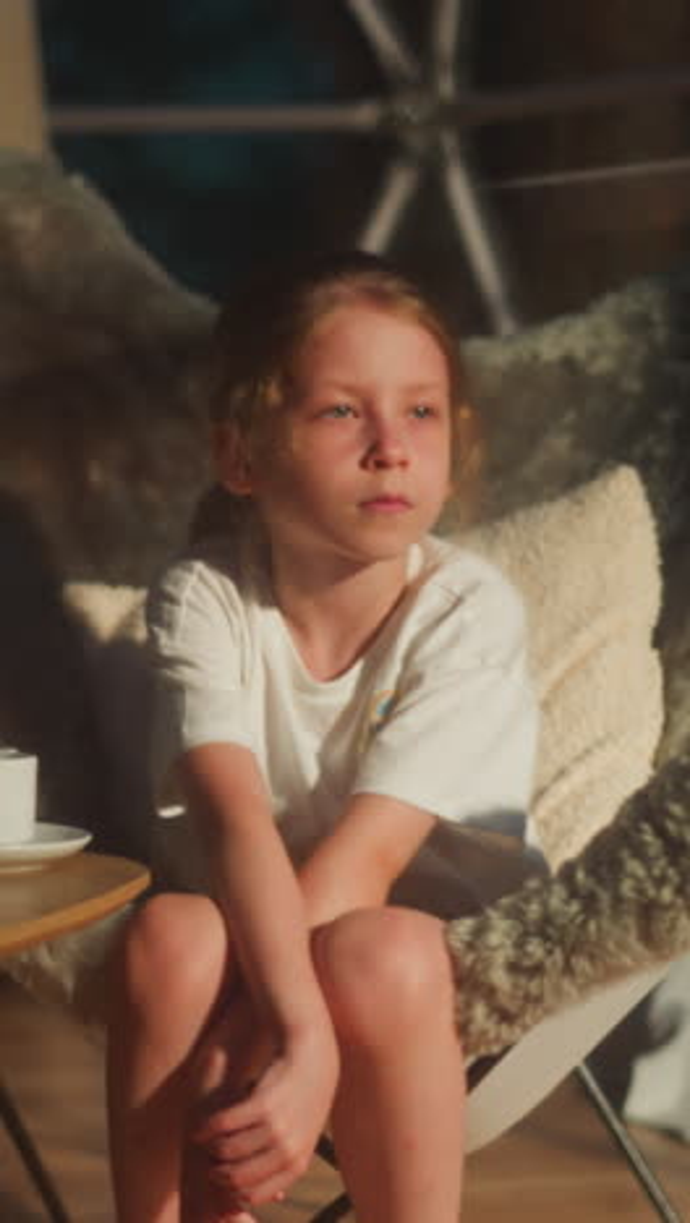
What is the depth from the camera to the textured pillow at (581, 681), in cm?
251.6
